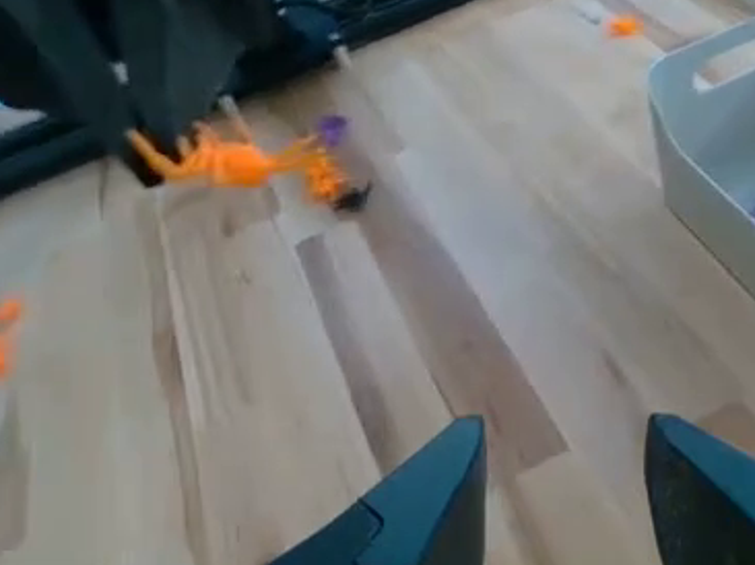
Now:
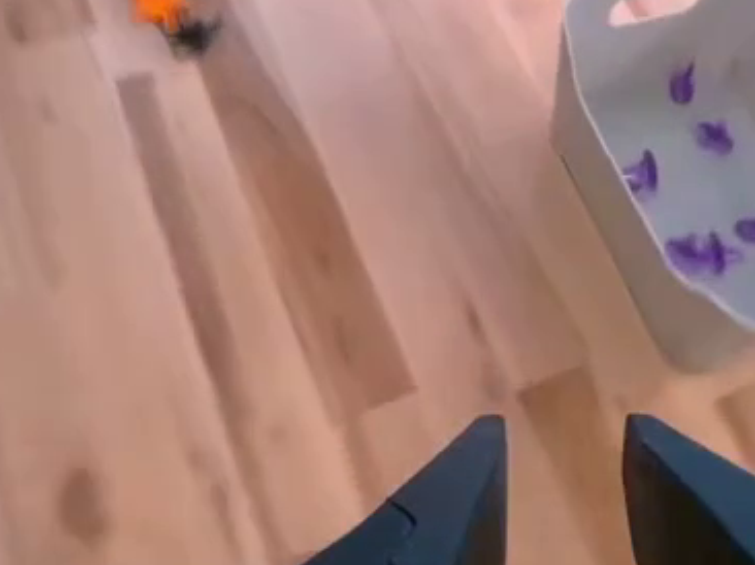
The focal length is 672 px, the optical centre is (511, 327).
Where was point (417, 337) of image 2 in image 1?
[563, 398]
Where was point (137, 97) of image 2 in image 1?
[311, 253]
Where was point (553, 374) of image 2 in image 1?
[708, 412]
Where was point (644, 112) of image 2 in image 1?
[754, 164]
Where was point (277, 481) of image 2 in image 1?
hidden
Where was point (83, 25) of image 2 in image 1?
[272, 213]
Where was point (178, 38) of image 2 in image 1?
[340, 203]
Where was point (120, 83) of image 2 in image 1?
[298, 246]
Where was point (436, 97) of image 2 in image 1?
[554, 199]
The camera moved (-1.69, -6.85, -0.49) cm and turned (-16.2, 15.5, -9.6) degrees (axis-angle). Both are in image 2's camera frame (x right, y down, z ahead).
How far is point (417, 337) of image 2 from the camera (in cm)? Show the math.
Match in image 1: (563, 398)
Lens distortion: small
Without the rotation = (563, 398) rotated by (16.2, -15.5, 9.6) degrees = (382, 198)
Disparity in y = 198 - 337 = -139 px
Pixels from centre = 198 - 327 = -129 px
Depth = (focal length * move down - pixels from centre * move ahead) / disparity = (672 * (-6.85) - (-129) * (-0.49)) / (-139) = (-4603.2 - 63.21) / (-139) = -4666.41 / (-139) = 33.6 cm
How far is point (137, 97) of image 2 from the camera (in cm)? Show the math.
Match in image 1: (311, 253)
Lens distortion: small
Without the rotation = (311, 253) rotated by (16.2, -15.5, 9.6) degrees = (97, -36)
Disparity in y = -36 - 97 = -133 px
Pixels from centre = -36 - 327 = -363 px
Depth = (focal length * move down - pixels from centre * move ahead) / disparity = (672 * (-6.85) - (-363) * (-0.49)) / (-133) = (-4603.2 - 177.87) / (-133) = -4781.07 / (-133) = 35.9 cm
